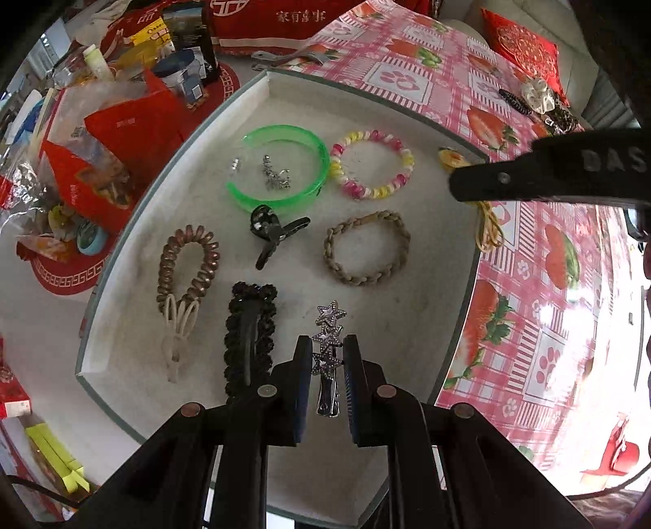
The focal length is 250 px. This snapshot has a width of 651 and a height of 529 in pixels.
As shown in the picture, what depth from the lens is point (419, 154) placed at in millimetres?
187

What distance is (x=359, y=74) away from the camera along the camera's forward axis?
0.217 m

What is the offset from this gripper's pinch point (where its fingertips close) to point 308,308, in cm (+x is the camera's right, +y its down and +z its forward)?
(-1.2, -1.6, 2.2)

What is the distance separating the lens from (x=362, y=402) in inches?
2.96

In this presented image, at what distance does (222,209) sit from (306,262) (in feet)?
0.236

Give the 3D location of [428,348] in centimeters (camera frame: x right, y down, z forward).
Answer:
(6.5, 4.6, 15.0)

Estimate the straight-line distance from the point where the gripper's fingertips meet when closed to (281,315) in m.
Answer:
0.036

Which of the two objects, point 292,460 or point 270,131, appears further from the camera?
point 270,131

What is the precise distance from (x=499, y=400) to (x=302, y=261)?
19.8cm

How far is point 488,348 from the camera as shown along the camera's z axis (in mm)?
165

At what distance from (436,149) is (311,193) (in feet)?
0.396

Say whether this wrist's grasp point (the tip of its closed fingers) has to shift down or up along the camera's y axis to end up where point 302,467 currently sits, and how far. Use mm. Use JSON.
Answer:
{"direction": "down", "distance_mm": 89}

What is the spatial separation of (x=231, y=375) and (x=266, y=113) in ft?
0.693

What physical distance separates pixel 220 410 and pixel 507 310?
0.707 ft

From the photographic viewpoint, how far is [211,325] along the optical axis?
0.472 ft

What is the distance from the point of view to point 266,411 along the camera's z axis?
6.9cm

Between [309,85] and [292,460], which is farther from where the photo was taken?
[309,85]

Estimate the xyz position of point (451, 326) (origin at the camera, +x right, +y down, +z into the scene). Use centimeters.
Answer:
(7.4, 2.9, 13.6)

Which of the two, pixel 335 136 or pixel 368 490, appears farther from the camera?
pixel 335 136

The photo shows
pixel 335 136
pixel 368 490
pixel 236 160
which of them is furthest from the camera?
pixel 335 136

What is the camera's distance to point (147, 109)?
209 millimetres

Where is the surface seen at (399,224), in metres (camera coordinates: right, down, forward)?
(0.050, -0.037, 0.168)

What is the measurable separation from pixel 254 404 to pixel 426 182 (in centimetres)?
19.1

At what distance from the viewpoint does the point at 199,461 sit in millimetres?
50

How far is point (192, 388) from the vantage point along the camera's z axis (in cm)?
13.4

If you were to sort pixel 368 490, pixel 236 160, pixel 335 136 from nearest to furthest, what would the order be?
pixel 368 490 → pixel 236 160 → pixel 335 136

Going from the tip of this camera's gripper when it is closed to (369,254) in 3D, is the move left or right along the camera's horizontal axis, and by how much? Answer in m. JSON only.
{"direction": "right", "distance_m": 0.027}
